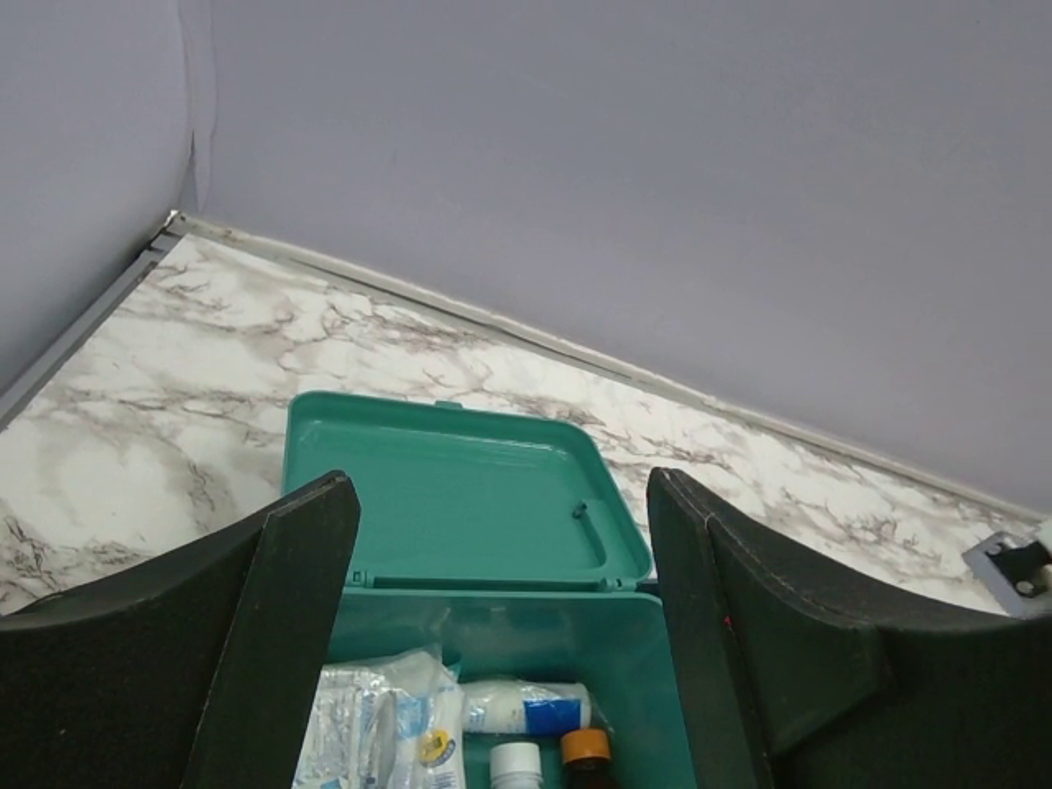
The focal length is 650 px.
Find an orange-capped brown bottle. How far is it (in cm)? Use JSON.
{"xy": [585, 747], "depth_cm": 37.9}
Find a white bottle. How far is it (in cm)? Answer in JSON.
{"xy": [516, 760], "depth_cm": 35.7}
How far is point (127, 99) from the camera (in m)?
0.483
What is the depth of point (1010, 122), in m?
0.522
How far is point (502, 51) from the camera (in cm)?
51.8
